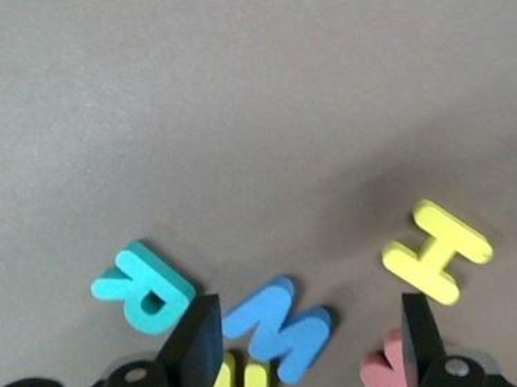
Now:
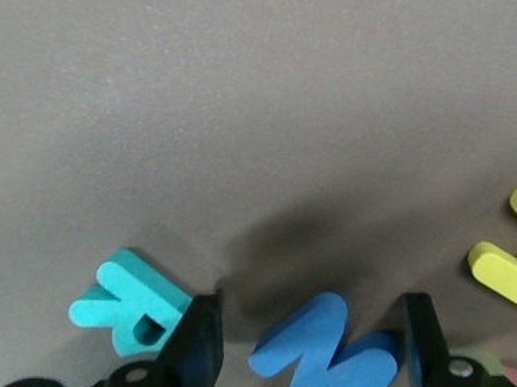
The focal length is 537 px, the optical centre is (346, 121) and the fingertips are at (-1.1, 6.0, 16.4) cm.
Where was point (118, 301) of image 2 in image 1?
[130, 280]
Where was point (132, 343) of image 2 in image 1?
[139, 313]
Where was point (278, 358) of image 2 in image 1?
[241, 323]
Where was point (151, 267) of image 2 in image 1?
[155, 255]
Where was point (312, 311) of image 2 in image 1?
[269, 288]
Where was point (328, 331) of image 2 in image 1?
[279, 303]
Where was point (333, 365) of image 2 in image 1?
[282, 330]
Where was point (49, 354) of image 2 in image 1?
[72, 321]
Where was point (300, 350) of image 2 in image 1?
[258, 317]
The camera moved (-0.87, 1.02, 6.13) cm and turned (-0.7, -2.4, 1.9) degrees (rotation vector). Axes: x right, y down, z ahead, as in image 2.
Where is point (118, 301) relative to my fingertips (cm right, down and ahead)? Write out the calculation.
Match in image 1: (130, 280)
Lens distortion: small
Corrected for the turn = (130, 280) rotated by (0.7, 2.4, -1.9) degrees = (162, 277)
Shift in x = 162 - 118 = 44 px
Pixels from centre = 162 - 346 = -184 px
Depth = (focal length * move right - pixels from centre * move ahead) / shift = (537 * (-0.87) - (-184) * 6.13) / 44 = (-467.19 - (-1127.92)) / 44 = 660.73 / 44 = 15.0 cm
Right of the camera = (x - centre x) * depth / focal length = (118 - 346) * 15.0 / 537 = -6.4 cm
Down from the camera = (y - centre y) * depth / focal length = (301 - 121) * 15.0 / 537 = 5.0 cm
From the fingertips = (right, down, depth) - fingertips = (-6.4, 5.0, 15.0) - (-1.1, 6.0, 16.4) = (-5.3, -1.0, -1.4) cm
Is that point where the fingertips would close? no
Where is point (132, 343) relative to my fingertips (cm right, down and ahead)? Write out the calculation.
Match in image 1: (139, 313)
Lens distortion: small
Corrected for the turn = (139, 313) rotated by (0.7, 2.4, -1.9) degrees = (171, 309)
Shift in x = 171 - 132 = 39 px
Pixels from centre = 171 - 346 = -175 px
Depth = (focal length * move right - pixels from centre * move ahead) / shift = (537 * (-0.87) - (-175) * 6.13) / 39 = (-467.19 - (-1072.75)) / 39 = 605.56 / 39 = 15.5 cm
Right of the camera ≈ -6.3 cm
Down from the camera ≈ 6.5 cm
From the fingertips = (right, down, depth) - fingertips = (-6.3, 6.5, 15.5) - (-1.1, 6.0, 16.4) = (-5.2, 0.5, -0.9) cm
Is that point where the fingertips would close? no
